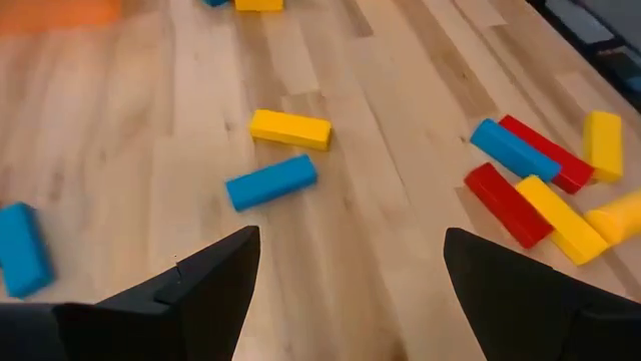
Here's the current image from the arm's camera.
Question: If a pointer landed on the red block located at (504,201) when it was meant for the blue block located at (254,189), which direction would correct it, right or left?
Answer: left

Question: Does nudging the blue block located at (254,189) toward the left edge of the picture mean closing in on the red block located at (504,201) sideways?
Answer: no

